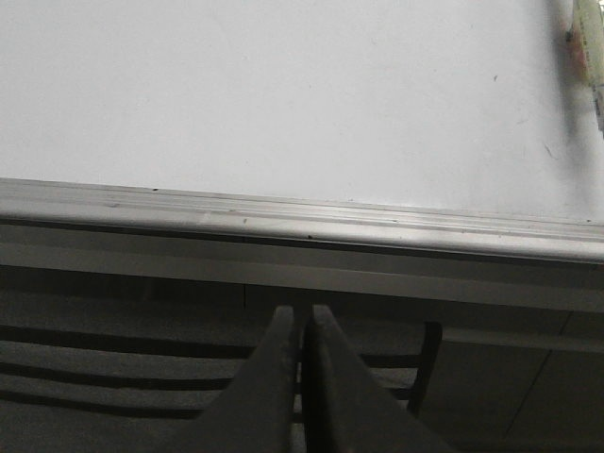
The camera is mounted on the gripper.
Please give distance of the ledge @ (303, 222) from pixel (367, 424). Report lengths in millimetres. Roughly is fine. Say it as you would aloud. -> One hundred seventy-one millimetres.
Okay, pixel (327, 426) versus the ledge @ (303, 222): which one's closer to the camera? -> Pixel (327, 426).
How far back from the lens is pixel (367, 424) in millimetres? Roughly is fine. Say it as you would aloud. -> Sixty-seven millimetres.
